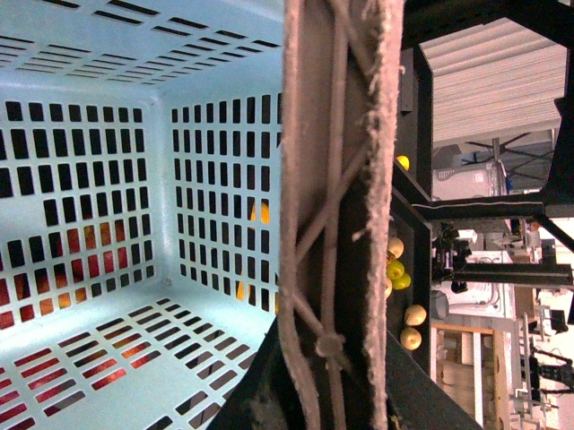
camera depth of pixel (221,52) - 22 cm
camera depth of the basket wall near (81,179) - 30 cm
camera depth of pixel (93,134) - 30 cm
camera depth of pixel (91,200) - 31 cm
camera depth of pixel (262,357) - 8 cm
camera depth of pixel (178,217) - 37 cm
